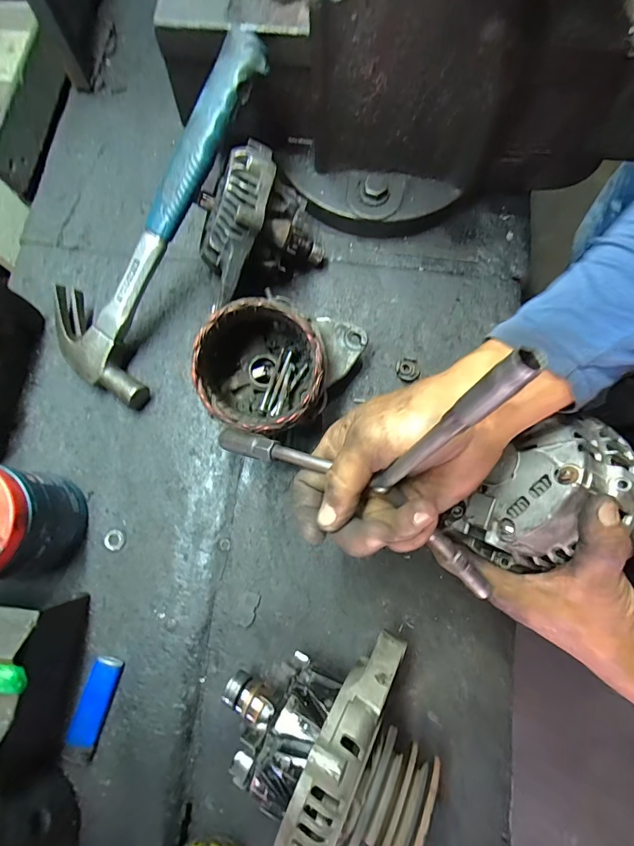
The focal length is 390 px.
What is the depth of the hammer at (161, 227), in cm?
36.6
